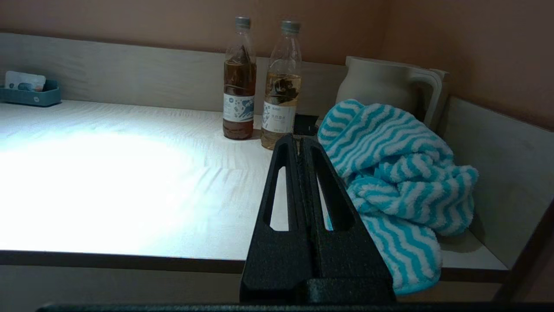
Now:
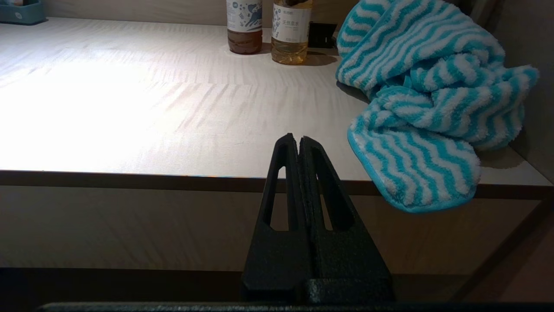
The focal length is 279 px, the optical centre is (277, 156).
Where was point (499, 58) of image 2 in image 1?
[449, 157]
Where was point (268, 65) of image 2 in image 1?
[258, 151]
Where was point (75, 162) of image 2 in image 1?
[77, 242]
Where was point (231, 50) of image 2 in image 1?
[225, 135]
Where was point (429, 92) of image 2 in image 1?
[395, 183]
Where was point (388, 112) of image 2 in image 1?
[362, 200]
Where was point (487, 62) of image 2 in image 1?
[439, 160]
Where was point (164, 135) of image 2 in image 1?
[161, 217]
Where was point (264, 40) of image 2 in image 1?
[254, 127]
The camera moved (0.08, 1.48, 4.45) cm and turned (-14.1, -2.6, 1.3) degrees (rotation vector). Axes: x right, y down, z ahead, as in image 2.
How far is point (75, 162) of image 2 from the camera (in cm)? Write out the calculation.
Match in image 1: (77, 242)
Lens distortion: small
Without the rotation = (77, 242) rotated by (14.1, 2.6, -1.3) degrees = (105, 173)
Disparity in x = 105 - 75 = 30 px
Pixels from centre = 105 - 277 = -172 px
Depth = (focal length × move right - pixels from centre × move ahead) / disparity = (279 × 0.08 - (-172) × 4.45) / 30 = (22.32 - (-765.4)) / 30 = 787.72 / 30 = 26.3 cm
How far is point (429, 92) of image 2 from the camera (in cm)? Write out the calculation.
Match in image 1: (395, 183)
Lens distortion: small
Without the rotation = (395, 183) rotated by (14.1, 2.6, -1.3) degrees = (411, 111)
Disparity in y = 111 - 92 = 19 px
Pixels from centre = 111 - 156 = -45 px
Depth = (focal length × move down - pixels from centre × move ahead) / disparity = (279 × 1.48 - (-45) × 4.45) / 19 = (412.92 - (-200.25)) / 19 = 613.17 / 19 = 32.3 cm
